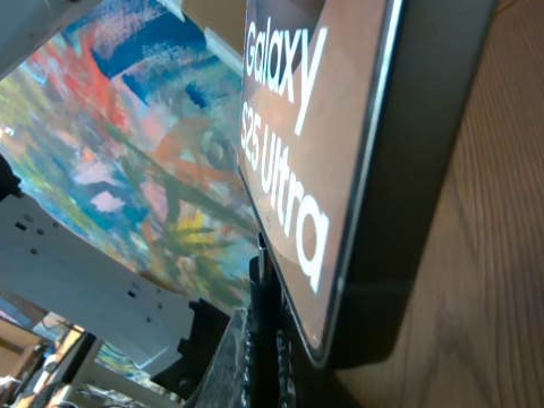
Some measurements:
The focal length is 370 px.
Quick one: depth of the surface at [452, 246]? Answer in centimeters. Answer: About 38.1 centimeters.
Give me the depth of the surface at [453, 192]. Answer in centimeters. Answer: Its depth is about 42.2 centimeters.
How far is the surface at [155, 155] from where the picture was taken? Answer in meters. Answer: I'd estimate 1.038 meters.
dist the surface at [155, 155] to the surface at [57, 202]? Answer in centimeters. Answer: My estimate is 60.5 centimeters.
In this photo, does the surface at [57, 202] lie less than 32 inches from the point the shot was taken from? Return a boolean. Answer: False
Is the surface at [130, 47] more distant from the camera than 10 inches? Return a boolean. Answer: True
